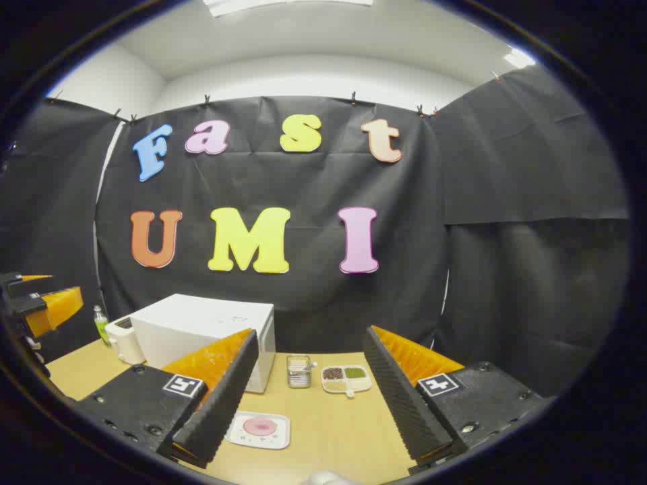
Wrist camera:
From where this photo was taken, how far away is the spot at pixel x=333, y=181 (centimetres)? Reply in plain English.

Somewhere near 86.4 cm.

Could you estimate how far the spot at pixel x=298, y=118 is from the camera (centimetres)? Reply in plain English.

About 84.7 cm from the camera.

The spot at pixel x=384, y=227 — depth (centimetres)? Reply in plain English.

The camera is 86.2 cm from the spot at pixel x=384, y=227.

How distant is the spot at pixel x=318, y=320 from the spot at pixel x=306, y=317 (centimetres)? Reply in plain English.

Around 5.5 cm.

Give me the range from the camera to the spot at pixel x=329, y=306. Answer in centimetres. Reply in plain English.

About 87.5 cm.

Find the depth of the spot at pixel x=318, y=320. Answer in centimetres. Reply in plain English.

Maybe 87.4 cm.

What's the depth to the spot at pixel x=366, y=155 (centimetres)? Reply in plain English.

Its depth is about 86.8 cm.

